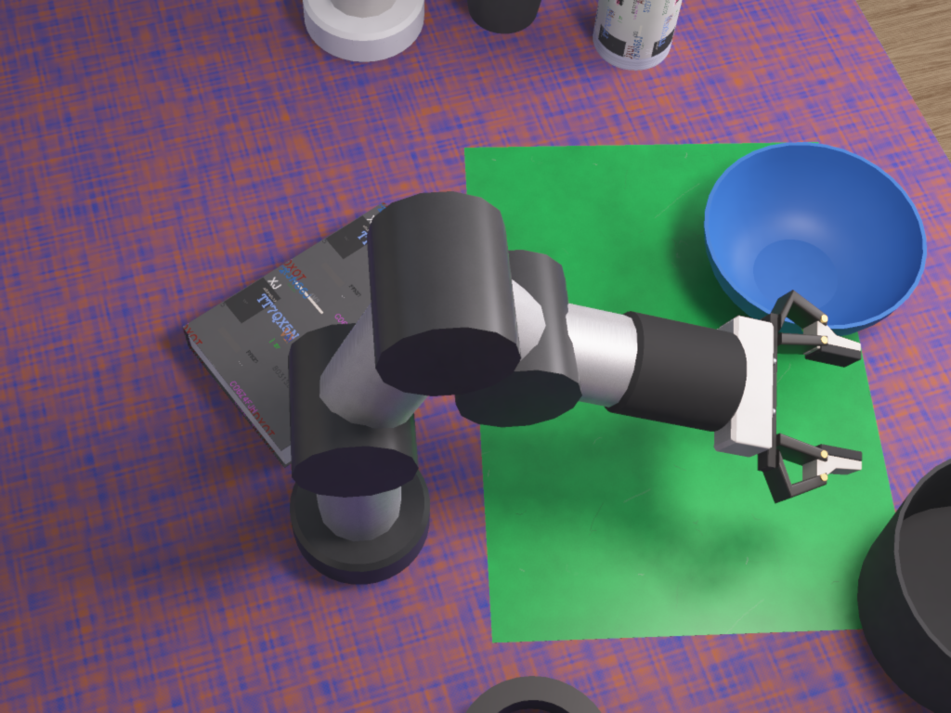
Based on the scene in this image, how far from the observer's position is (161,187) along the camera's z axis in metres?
1.138

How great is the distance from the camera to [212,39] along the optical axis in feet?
3.983

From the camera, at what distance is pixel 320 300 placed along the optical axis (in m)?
1.056

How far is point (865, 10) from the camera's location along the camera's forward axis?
2351mm

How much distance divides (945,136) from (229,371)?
1572 mm

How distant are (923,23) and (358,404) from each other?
6.094ft

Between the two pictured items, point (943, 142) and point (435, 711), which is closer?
point (435, 711)

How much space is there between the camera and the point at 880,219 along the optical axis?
3.633 feet

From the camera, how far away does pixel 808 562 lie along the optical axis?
100.5 cm

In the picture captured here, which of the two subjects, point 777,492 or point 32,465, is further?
point 32,465

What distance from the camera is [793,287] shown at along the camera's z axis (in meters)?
1.111

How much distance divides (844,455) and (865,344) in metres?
0.230

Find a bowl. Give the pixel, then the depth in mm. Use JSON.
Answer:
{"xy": [814, 235], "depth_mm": 1134}

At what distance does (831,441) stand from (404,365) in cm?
46.1

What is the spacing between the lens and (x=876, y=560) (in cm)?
95.5

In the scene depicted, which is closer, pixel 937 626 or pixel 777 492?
pixel 777 492

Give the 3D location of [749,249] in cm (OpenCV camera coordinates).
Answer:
(22.3, -8.7, 112.5)

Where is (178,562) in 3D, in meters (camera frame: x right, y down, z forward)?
(-0.211, 0.146, 0.986)
